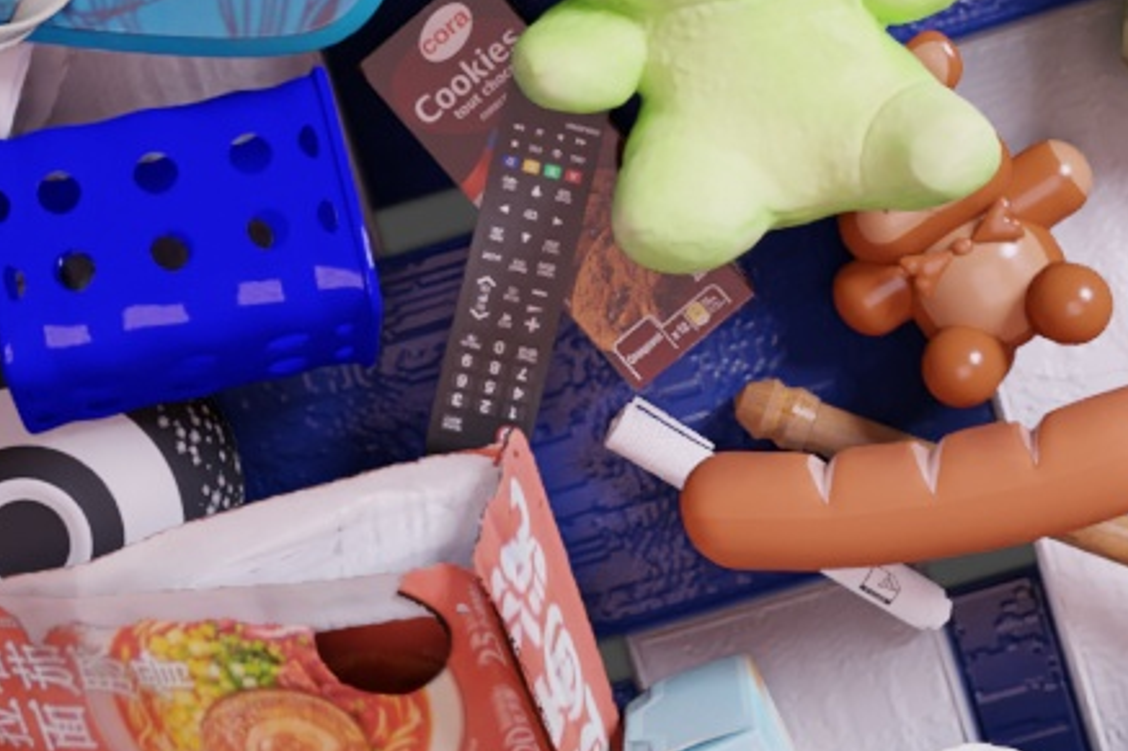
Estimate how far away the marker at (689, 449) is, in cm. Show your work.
Edges: (616, 418), (949, 618)
Real size parallel to the image plane ≈ 13.2 cm
Size in pixels = sqrt((949 - 616)^2 + (618 - 418)^2) = 388 px
Focal length ≈ 2370 px
Depth = focal length * real size / size in pixels = 2370 * 13.2 / 388 = 80.6 cm
